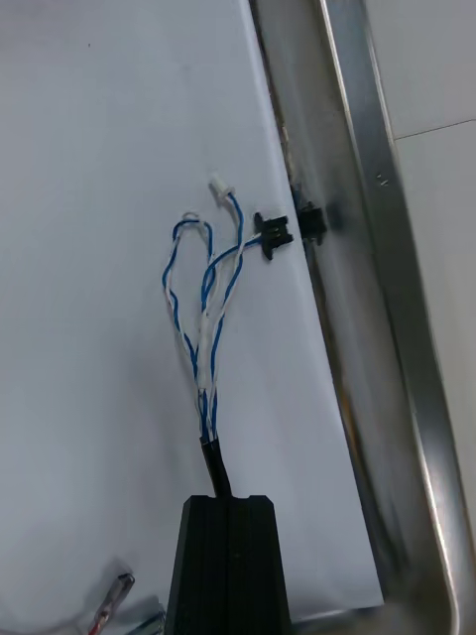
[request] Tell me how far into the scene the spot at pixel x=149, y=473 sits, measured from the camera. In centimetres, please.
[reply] 14.1 centimetres.
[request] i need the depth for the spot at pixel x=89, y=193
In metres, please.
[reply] 0.126 metres.
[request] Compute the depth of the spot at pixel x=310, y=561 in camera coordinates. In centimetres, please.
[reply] 15.3 centimetres.
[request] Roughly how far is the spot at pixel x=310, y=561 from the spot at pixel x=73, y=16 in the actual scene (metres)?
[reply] 0.207 metres.
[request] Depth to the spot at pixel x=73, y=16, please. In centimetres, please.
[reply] 11.8 centimetres.
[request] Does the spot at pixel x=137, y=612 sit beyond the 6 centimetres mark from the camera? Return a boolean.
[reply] True
